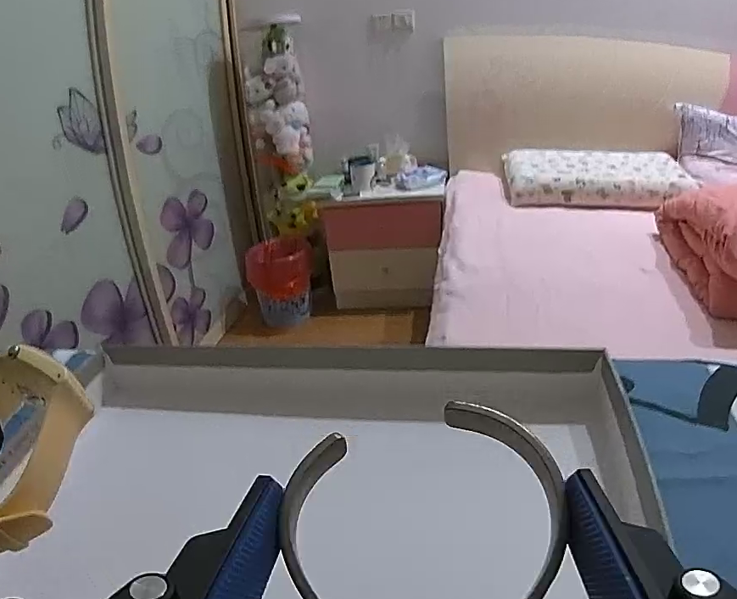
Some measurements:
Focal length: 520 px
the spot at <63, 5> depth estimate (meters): 1.09
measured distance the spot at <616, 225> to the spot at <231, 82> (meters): 1.62
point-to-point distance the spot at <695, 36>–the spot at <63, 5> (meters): 2.23
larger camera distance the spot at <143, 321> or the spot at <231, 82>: spot at <231, 82>
